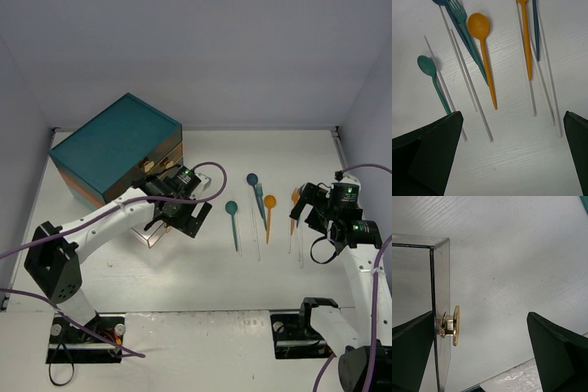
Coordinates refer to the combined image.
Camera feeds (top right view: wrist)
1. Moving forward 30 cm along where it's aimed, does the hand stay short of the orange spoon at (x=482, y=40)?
No.
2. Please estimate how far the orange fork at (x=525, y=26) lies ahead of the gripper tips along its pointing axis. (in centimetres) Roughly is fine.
Approximately 19 cm.
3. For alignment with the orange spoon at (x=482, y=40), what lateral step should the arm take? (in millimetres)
Left 55 mm.
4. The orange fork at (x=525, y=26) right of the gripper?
Yes.
